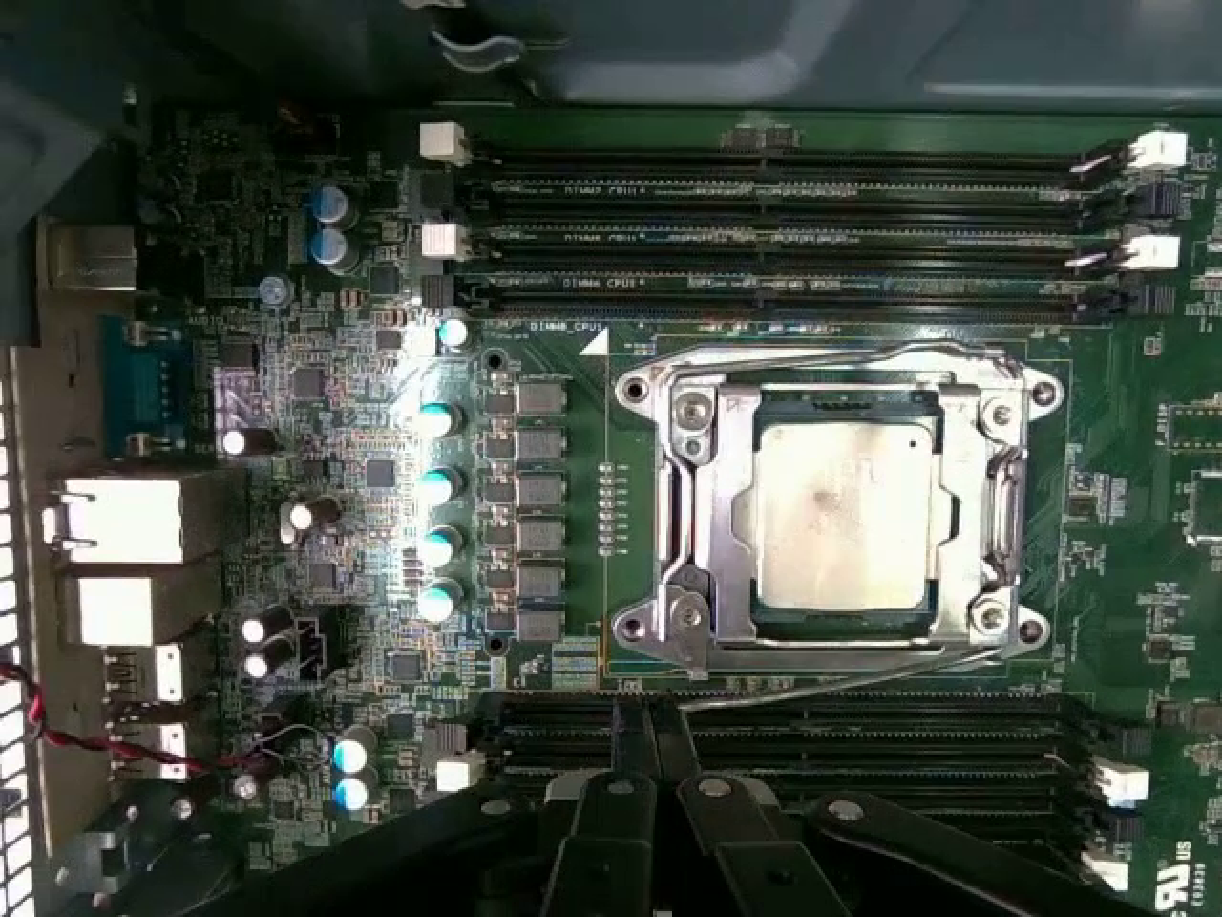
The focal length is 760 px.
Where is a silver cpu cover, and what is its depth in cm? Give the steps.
Position in the image: (837, 482)
Edge pixels: (657, 512), (1022, 506)
Size in the image = √((1022 - 657)² + (512 - 506)²) = 365 px
Actual size ≈ 8.2 cm
Distance from the camera = focal length · actual size / size in the image = 760 · 8.2 / 365 = 17.1 cm
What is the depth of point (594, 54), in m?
0.154
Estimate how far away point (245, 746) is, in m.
0.179
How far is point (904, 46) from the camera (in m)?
0.142
